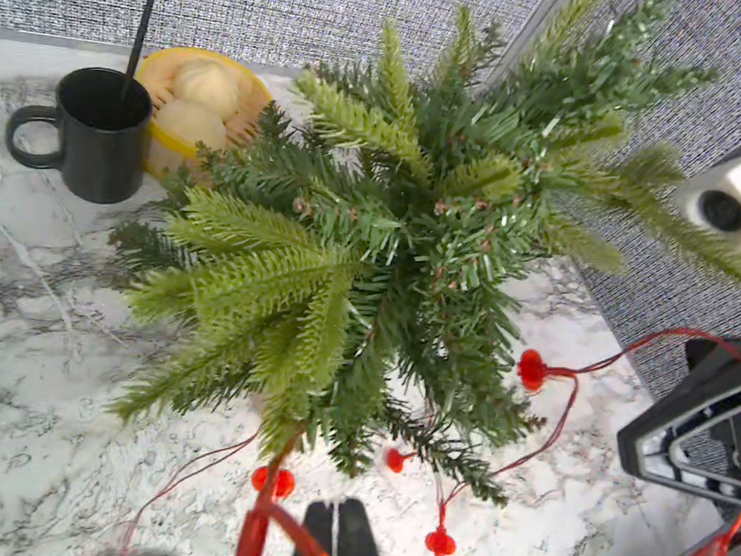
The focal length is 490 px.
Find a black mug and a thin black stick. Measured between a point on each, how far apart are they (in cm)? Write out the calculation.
Black mug: at (94, 108), depth: about 47.5 cm
Thin black stick: at (138, 44), depth: about 45.5 cm
Difference across the image: about 7.1 cm
Depth difference = 47.5 - 45.5 = 2.0 cm
Distance = sqrt(difference across the image^2 + depth difference^2) = sqrt(7.1^2 + 2.0^2) = 7.4 cm
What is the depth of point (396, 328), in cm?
27.2
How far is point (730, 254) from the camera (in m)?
0.211
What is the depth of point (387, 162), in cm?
23.3
